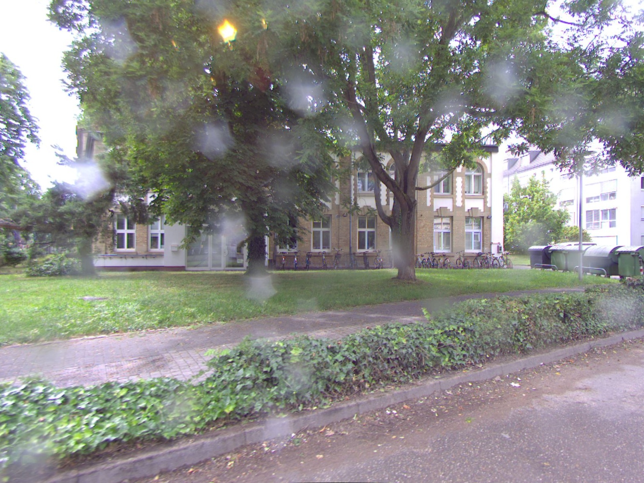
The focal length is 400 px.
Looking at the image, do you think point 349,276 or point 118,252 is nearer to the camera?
point 349,276

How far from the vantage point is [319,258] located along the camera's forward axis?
2482cm

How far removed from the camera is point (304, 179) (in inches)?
669

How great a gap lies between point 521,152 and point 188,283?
10112mm

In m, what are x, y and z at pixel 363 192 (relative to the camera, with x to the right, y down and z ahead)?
(2.65, -2.99, 25.09)

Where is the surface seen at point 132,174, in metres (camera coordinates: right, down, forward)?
(-7.75, -2.63, 16.64)

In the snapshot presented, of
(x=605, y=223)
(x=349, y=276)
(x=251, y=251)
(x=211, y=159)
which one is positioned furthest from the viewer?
(x=605, y=223)

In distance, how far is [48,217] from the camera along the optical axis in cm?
1694

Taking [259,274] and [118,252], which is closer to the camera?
[259,274]

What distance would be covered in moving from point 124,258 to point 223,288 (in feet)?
46.7

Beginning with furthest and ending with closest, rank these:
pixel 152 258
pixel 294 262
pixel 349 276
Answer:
pixel 294 262
pixel 152 258
pixel 349 276

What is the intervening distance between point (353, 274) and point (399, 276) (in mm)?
2645

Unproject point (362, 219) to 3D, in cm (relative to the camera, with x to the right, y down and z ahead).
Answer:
(300, -153, 2893)

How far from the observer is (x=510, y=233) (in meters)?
38.3

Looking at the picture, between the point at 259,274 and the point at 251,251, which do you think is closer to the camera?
the point at 259,274

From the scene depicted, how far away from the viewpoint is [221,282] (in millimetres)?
12802

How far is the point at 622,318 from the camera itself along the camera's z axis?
6.26 metres

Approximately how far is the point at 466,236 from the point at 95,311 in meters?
23.4

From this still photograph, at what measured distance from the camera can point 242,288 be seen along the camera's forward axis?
10.7 m

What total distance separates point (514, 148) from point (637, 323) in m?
3.79

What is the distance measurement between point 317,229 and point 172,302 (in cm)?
2236

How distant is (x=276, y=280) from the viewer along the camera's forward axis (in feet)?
43.1

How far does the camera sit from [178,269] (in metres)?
19.2
